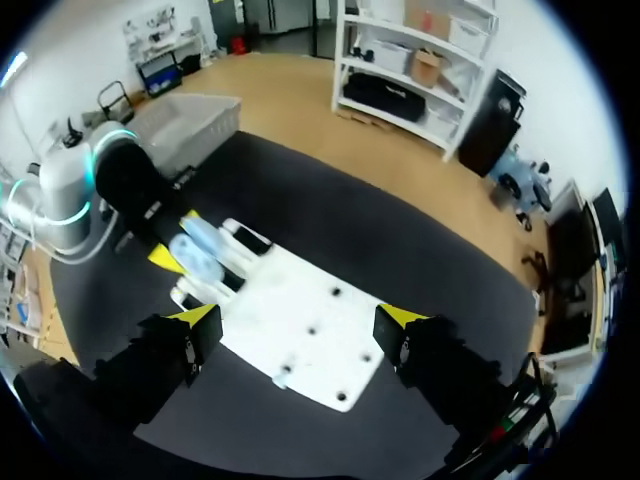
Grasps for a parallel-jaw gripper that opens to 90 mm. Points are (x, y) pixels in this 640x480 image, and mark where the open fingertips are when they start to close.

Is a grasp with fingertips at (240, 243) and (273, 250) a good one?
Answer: No

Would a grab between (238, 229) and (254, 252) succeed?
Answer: No

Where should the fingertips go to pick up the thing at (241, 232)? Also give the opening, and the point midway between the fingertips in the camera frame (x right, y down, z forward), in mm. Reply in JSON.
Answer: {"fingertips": [[244, 256], [261, 232]], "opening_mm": 43, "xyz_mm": [-76, 16, 293]}

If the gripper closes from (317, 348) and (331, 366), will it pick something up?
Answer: No

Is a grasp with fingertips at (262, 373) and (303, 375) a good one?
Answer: Yes

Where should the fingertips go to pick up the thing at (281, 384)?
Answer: [[268, 375], [296, 377]]

